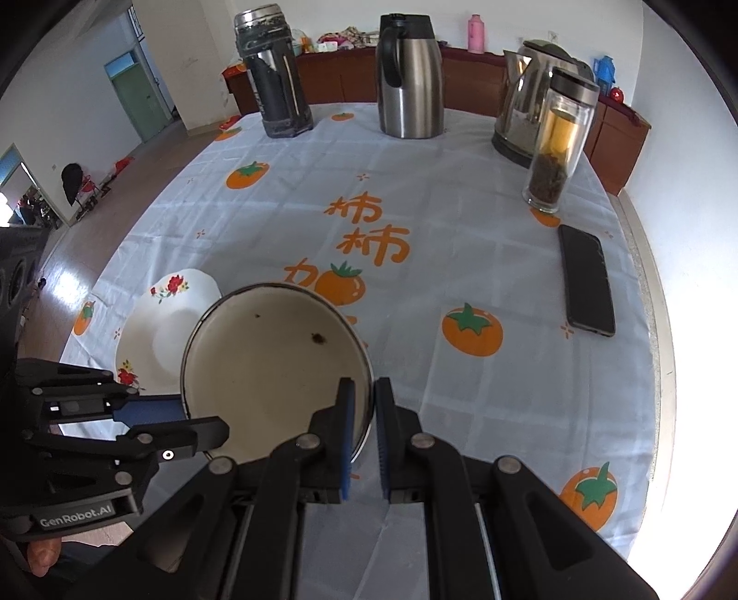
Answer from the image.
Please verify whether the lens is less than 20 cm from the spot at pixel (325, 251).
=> no
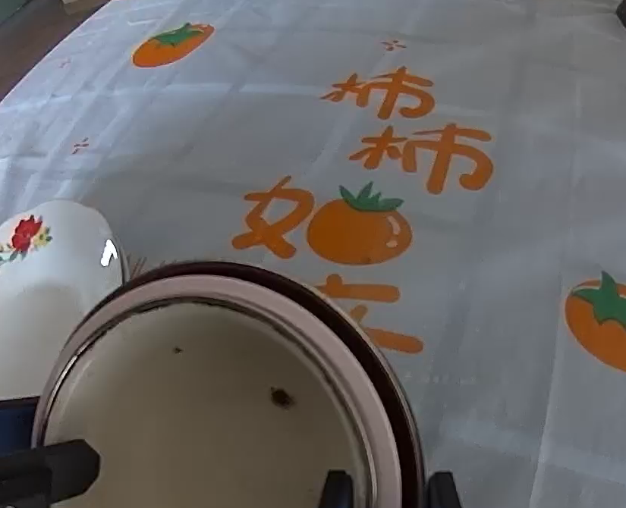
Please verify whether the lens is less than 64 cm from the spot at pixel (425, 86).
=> yes
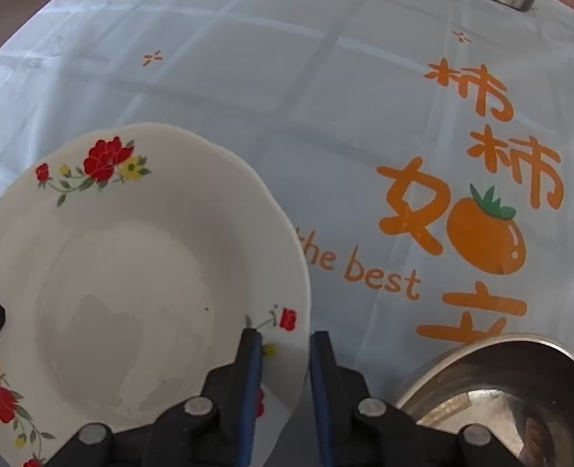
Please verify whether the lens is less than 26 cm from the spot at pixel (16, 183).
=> yes
